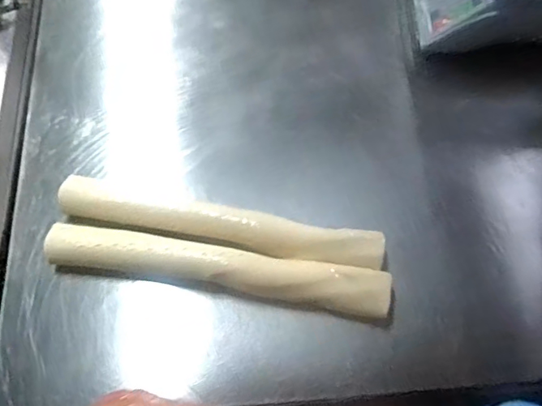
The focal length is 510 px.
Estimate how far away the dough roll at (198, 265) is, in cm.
57.6
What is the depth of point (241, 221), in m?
0.582
